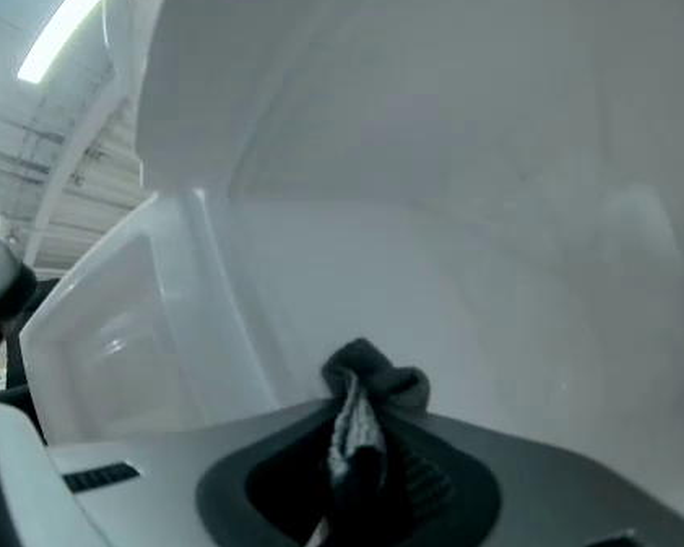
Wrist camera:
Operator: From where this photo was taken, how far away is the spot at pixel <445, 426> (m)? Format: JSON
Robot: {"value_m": 0.072}
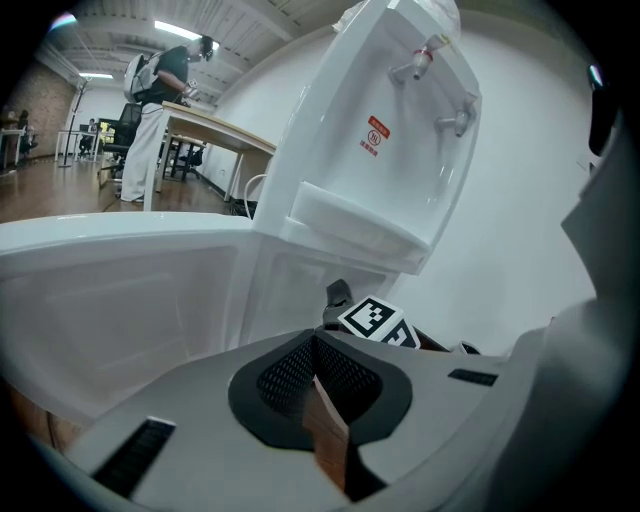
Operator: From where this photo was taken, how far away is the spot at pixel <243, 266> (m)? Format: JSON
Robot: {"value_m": 0.151}
